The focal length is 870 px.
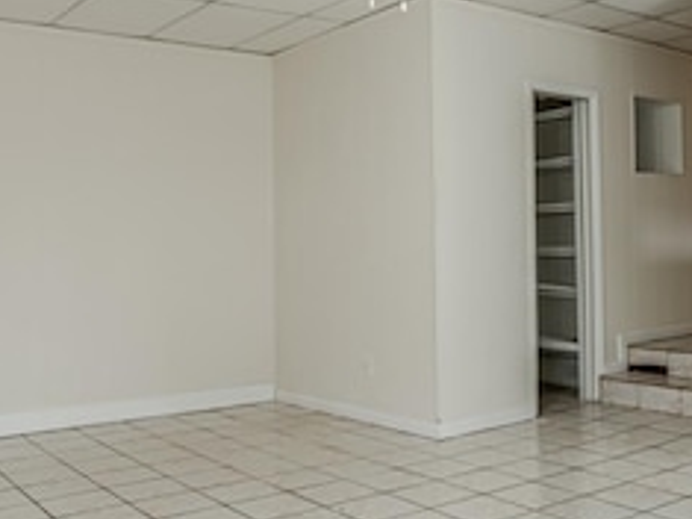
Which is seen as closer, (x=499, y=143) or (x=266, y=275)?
(x=499, y=143)

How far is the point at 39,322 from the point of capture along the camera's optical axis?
5.96 metres

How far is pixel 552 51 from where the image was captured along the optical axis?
232 inches

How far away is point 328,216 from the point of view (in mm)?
6263

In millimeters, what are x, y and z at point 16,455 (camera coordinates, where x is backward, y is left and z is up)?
(-5318, 1897, -1135)

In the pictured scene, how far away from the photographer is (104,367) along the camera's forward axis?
6.19 metres

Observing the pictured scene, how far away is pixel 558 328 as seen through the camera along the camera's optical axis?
22.5 ft

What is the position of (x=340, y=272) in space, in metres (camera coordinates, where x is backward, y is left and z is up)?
(-6.15, 0.02, -0.09)

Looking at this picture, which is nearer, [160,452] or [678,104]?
[160,452]

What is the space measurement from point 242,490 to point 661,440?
2451 millimetres

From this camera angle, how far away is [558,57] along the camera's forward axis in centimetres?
594

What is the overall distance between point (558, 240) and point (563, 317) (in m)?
0.61

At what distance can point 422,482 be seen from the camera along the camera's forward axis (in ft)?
14.4

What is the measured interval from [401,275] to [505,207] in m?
0.81

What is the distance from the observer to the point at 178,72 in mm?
6446

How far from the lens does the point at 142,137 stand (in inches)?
249

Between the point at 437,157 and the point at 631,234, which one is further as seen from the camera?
the point at 631,234

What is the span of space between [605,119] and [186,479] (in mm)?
3815

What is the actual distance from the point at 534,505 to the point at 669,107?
13.8ft

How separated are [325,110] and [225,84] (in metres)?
0.90

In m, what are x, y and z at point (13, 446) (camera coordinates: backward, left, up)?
(-5.55, 2.00, -1.13)
